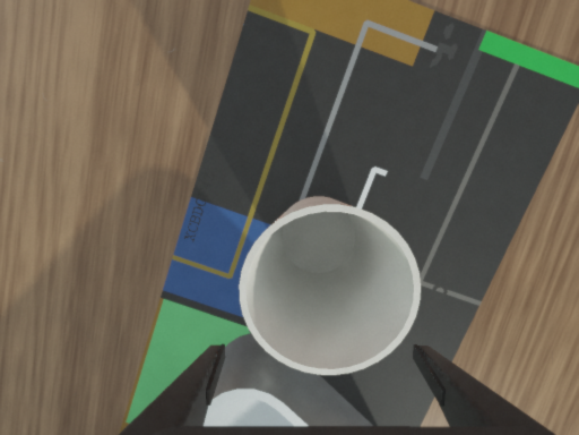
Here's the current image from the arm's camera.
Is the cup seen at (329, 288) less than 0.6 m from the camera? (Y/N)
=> Y
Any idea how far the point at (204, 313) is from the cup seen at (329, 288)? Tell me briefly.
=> The distance from the point at (204, 313) to the cup seen at (329, 288) is 0.098 m.
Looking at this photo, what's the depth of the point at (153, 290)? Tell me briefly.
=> From where the picture was taken, the point at (153, 290) is about 0.288 m away.
